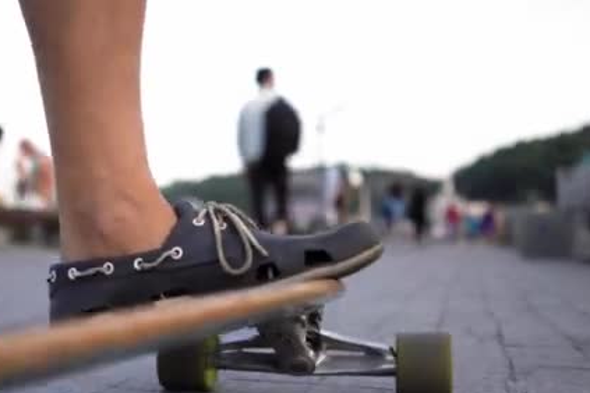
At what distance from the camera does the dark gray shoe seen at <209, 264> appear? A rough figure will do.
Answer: 98 cm
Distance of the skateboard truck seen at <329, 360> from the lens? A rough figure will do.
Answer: 106 cm
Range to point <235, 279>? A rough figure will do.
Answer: 99 cm
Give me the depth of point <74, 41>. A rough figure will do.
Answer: 96 cm
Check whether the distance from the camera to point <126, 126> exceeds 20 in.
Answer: yep
